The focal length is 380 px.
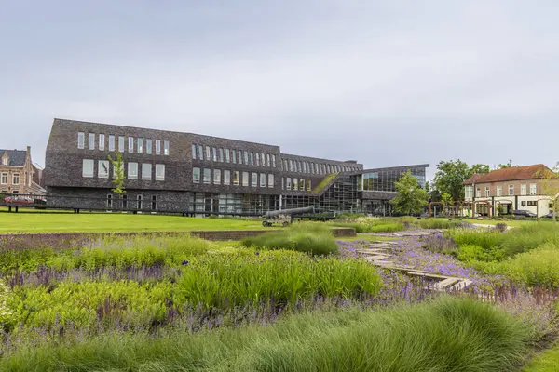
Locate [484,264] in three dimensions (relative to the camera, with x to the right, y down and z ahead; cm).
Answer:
(472, 182, 884)

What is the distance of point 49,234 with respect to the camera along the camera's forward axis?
1037cm

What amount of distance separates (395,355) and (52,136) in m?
45.1

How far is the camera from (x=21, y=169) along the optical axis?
70812 millimetres

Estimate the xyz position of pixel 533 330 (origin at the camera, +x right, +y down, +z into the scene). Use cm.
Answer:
(273, 156, 412)

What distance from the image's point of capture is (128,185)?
43.5 metres

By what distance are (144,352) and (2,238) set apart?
856 centimetres

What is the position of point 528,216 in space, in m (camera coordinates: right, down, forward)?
(34.70, 4.22, 53.34)

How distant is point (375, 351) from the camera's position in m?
2.60

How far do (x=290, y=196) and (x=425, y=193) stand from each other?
65.2 ft

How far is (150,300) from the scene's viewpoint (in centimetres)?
483

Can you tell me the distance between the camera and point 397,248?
12.8 m

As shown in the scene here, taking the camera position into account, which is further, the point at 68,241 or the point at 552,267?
the point at 68,241

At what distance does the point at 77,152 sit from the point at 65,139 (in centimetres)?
176

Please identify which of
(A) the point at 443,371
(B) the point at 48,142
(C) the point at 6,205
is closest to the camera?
(A) the point at 443,371

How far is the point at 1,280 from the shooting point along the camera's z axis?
5.17 metres

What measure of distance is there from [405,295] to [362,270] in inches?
31.7

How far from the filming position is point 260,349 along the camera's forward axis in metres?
2.73

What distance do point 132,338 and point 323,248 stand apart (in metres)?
7.90

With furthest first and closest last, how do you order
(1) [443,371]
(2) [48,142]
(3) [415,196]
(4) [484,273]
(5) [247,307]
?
(3) [415,196] → (2) [48,142] → (4) [484,273] → (5) [247,307] → (1) [443,371]

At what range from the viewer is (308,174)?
6575 centimetres

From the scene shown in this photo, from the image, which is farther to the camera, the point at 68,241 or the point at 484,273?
the point at 68,241
